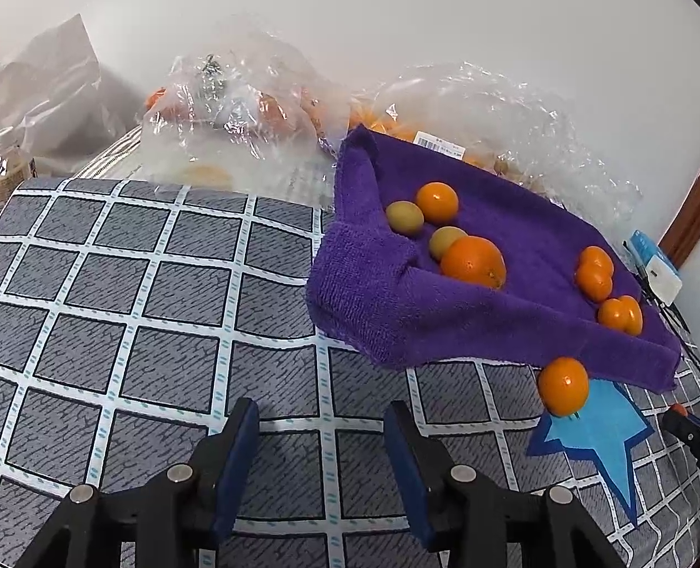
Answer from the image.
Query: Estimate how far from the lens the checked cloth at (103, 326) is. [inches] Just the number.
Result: 4.6
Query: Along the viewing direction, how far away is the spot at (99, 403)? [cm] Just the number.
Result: 9.5
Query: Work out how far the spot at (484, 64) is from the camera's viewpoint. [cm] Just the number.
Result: 37.2
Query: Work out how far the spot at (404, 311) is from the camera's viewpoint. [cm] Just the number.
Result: 12.9
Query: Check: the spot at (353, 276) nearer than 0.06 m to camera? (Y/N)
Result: N
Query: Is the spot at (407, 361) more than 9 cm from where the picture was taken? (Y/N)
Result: Y
